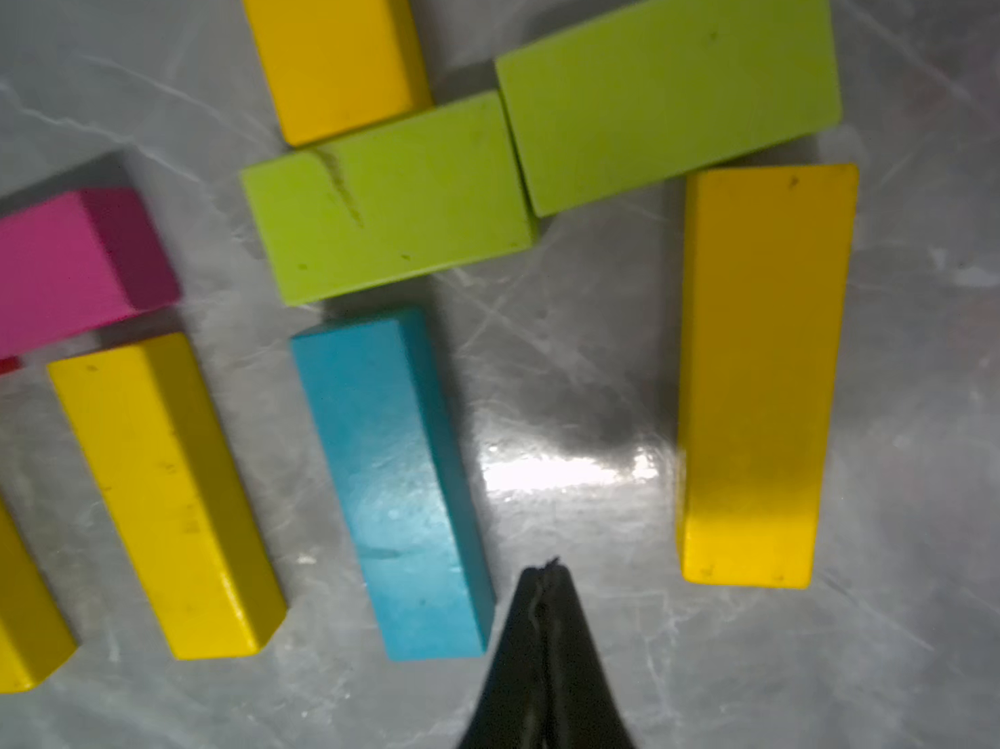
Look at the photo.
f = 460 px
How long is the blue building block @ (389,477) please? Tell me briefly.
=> Roughly 0.090 metres.
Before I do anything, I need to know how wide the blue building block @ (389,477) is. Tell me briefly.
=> 0.033 metres wide.
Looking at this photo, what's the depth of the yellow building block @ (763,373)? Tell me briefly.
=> 0.095 metres.
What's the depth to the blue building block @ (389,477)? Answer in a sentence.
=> It's 0.114 metres away.
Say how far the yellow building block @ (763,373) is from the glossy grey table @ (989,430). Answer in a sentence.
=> The distance is about 0.063 metres.
